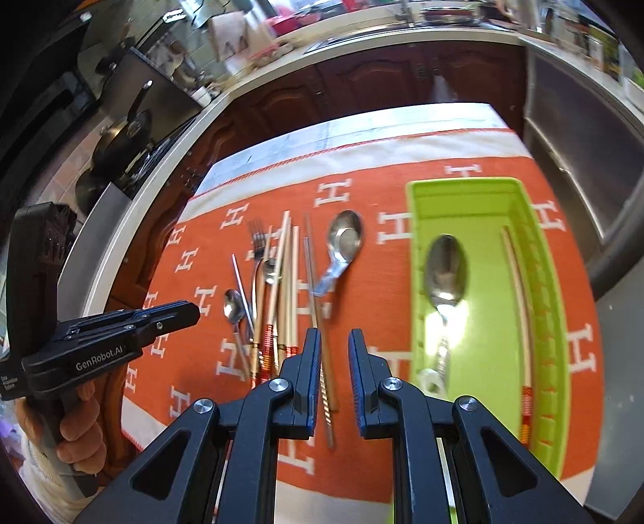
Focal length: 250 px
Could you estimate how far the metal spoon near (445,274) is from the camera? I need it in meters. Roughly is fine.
0.19 meters
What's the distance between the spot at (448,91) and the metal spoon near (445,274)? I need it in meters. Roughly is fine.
0.81 meters
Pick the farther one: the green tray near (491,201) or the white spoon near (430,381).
The green tray
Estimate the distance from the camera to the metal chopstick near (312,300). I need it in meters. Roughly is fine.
0.25 meters
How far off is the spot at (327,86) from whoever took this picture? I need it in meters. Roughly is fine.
0.68 meters
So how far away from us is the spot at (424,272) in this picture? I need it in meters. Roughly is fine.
0.20 meters
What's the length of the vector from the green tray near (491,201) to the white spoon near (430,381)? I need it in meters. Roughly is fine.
0.19 meters
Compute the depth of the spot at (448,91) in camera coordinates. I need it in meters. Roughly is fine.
0.60 meters
